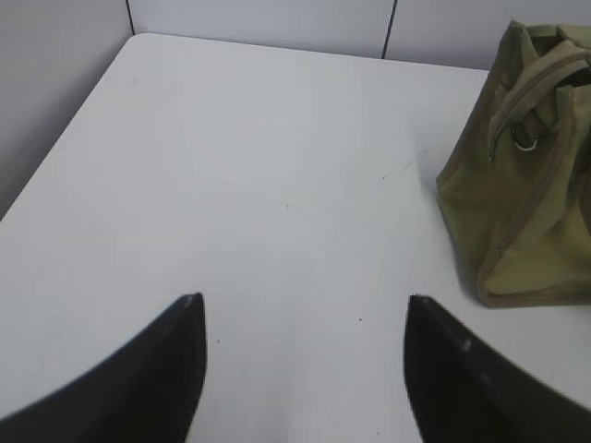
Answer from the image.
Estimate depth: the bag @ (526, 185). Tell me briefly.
Estimated at 381 mm.
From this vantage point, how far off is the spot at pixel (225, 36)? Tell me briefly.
772 mm or so.
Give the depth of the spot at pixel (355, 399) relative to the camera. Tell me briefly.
About 365 mm.
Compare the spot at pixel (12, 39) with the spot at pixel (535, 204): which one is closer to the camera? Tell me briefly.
The spot at pixel (535, 204).
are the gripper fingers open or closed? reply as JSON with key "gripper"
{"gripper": "open"}
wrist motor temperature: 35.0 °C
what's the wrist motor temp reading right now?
The wrist motor temperature reads 35.0 °C.
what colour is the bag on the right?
olive green-brown
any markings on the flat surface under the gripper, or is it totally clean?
It's mostly plain, with a few tiny dark specks scattered across it.
